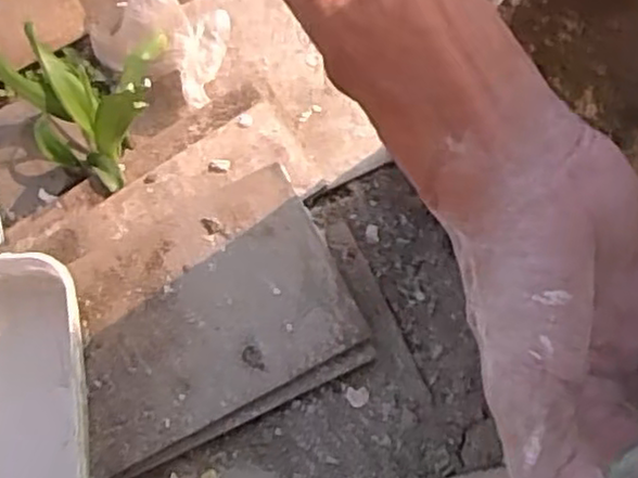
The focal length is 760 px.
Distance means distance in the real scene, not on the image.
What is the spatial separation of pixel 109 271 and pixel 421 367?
0.252 metres

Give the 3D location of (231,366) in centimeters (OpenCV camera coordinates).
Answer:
(-6.5, 9.4, 55.7)

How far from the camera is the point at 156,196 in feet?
1.950

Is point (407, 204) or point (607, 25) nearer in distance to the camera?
point (607, 25)

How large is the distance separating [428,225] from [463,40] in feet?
1.346

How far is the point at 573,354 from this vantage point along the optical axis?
0.245 metres

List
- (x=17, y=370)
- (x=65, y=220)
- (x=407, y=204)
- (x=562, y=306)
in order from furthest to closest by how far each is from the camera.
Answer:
(x=407, y=204), (x=65, y=220), (x=17, y=370), (x=562, y=306)

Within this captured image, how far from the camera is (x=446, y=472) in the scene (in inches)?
22.70

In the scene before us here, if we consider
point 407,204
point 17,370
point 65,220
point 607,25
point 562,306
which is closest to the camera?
point 562,306

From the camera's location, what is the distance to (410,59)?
242mm

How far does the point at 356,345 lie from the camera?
22.73 inches

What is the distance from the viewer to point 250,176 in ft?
1.932

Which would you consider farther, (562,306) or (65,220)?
(65,220)

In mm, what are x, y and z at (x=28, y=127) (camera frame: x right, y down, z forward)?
(-242, -93, 605)

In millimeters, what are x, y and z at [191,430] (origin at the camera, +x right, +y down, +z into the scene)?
(-93, 138, 546)

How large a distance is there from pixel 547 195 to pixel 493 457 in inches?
14.18

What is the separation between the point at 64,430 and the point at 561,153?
1.379 ft

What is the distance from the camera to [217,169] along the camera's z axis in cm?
60.4

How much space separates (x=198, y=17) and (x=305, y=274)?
0.913 ft

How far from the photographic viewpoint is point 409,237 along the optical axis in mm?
648

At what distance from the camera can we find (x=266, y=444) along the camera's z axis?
0.574 meters

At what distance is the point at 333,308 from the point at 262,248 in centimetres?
7.0

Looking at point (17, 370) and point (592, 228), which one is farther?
point (17, 370)
